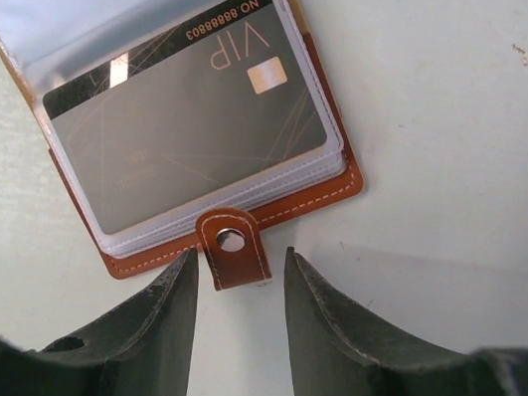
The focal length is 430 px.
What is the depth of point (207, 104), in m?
0.140
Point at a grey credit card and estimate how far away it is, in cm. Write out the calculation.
Position in the image: (189, 114)
Opposite edges: (69, 161), (296, 62)
Apparent size = √((296 − 69)² + (161 − 62)²) = 248 px
Real size ≈ 8.4 cm
Distance = focal length × real size / apparent size = 430 × 8.4 / 248 = 14.6 cm
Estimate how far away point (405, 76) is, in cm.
14.6
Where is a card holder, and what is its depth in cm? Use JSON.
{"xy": [318, 181], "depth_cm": 15.1}
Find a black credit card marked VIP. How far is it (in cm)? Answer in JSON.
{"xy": [242, 5], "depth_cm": 13.3}
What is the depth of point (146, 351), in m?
0.071
